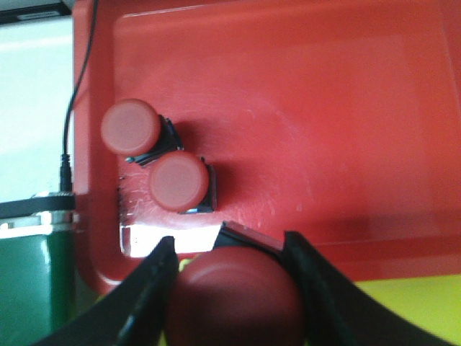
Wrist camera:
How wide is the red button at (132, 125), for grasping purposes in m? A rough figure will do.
~0.04 meters

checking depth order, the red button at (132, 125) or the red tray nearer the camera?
The red button

